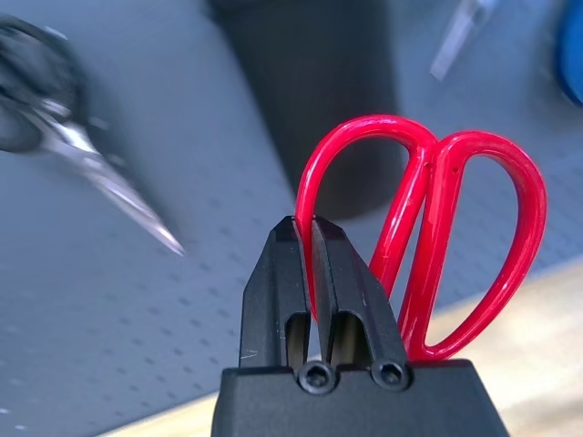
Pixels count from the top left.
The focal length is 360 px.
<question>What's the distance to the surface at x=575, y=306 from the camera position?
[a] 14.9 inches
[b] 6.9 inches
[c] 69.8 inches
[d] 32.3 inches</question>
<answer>a</answer>
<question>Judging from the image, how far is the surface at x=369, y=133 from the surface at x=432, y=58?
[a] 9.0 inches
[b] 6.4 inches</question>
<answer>b</answer>
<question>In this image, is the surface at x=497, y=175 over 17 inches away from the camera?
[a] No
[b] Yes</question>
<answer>a</answer>
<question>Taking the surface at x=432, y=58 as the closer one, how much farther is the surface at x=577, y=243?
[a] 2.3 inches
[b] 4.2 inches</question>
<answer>b</answer>
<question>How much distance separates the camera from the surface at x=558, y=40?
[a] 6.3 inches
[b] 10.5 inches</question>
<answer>b</answer>
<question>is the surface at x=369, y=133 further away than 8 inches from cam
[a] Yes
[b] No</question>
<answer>b</answer>
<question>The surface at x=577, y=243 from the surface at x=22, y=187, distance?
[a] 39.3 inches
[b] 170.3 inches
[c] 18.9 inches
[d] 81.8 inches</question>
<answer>c</answer>
